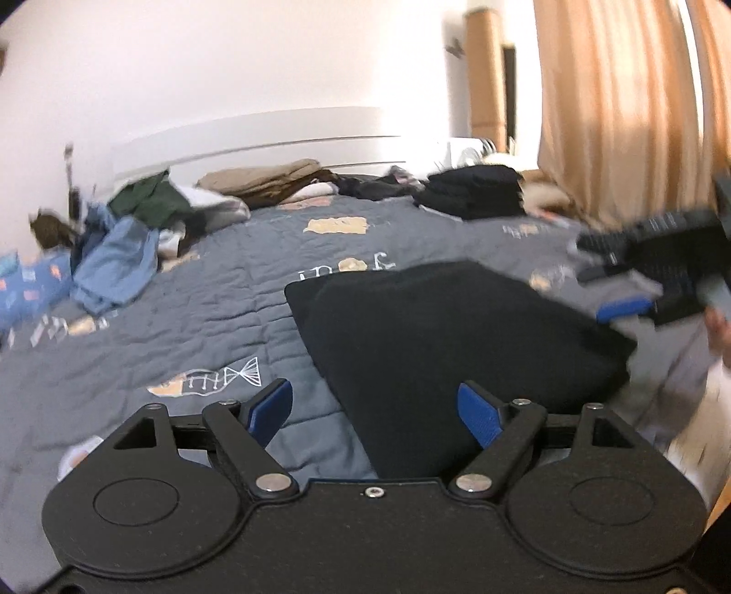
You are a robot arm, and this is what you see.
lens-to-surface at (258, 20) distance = 1.4 meters
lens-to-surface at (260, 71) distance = 1.5 meters
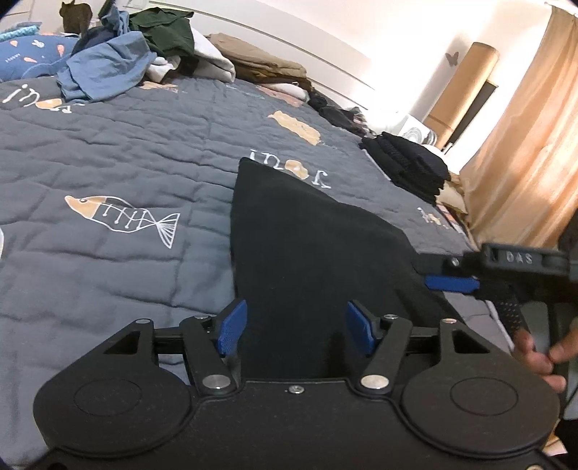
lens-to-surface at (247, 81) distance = 1.2 meters
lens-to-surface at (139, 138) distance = 0.4 meters
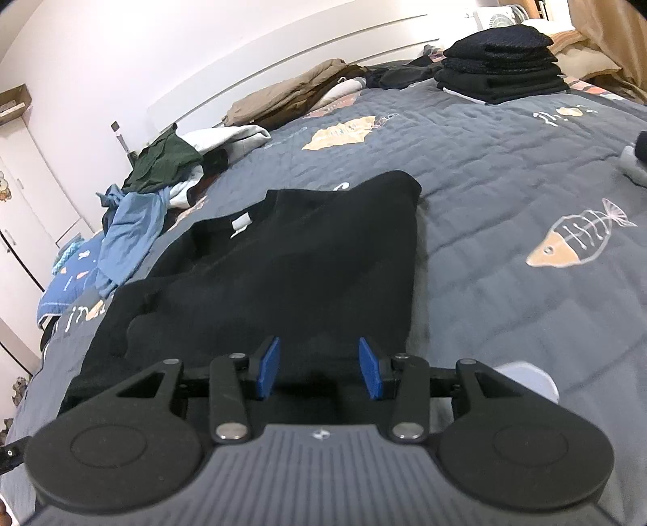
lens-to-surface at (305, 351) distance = 0.2 meters
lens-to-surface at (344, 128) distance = 0.7 meters
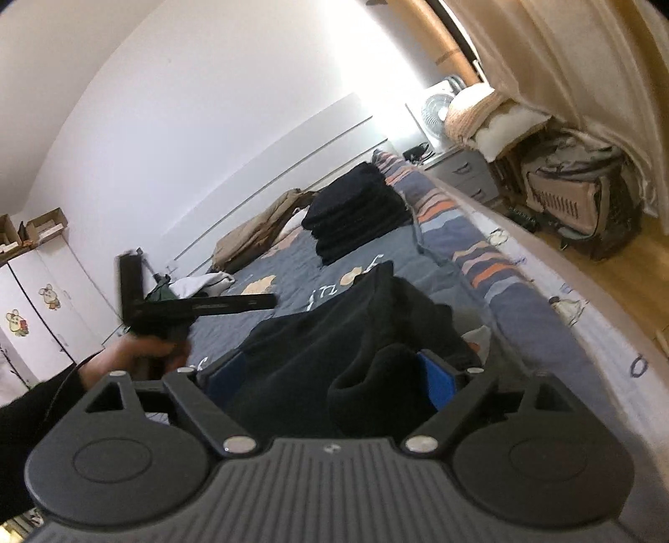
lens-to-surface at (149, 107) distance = 1.7 meters
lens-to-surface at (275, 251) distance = 1.5 meters
